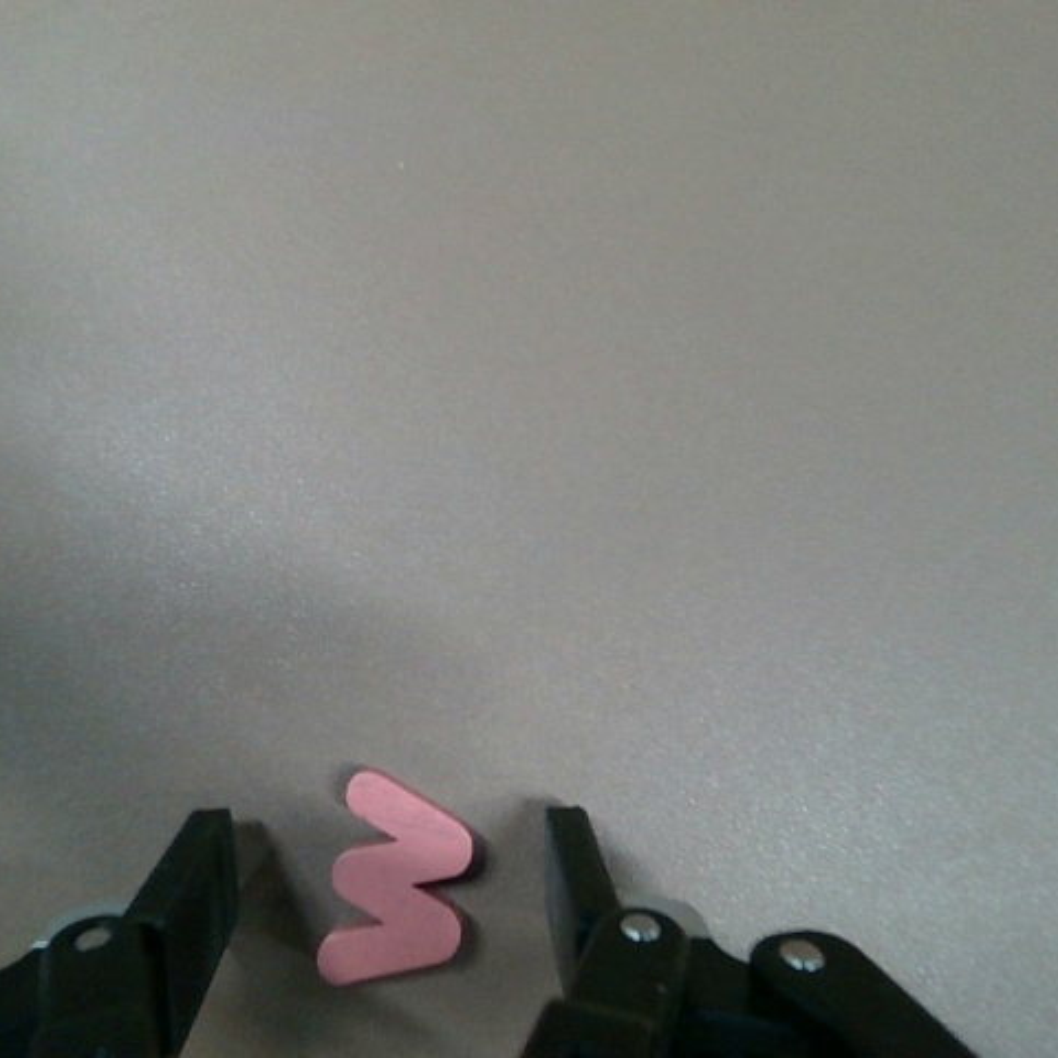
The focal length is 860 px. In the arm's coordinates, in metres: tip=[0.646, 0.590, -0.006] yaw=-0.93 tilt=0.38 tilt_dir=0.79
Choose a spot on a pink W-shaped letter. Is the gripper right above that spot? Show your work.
Pink W-shaped letter: pixel (395, 909)
Spot straight below the gripper: (387, 842)
Error right in the image ≈ 0.002 m
Error up in the image ≈ -0.010 m
Image right, in the arm's axes = (cos(yaw), sin(yaw)) = (cos(-0.93), sin(-0.93)) = (0.598, -0.802)
Image up, in the arm's axes = (-sin(yaw), cos(yaw)) = (0.802, 0.598)
Move = error right × image right + error up × image up = 0.002 × (0.598, -0.802) + (-0.010) × (0.802, 0.598) = (-0.007, -0.008) m
New position = tip + move = (0.646, 0.590) + (-0.007, -0.008) = (0.639, 0.582) m
Length of the move = √((-0.007)² + (-0.008)²) = 0.011 m
Lined up (within 0.02 m)? 0.011 < 0.02, so yes
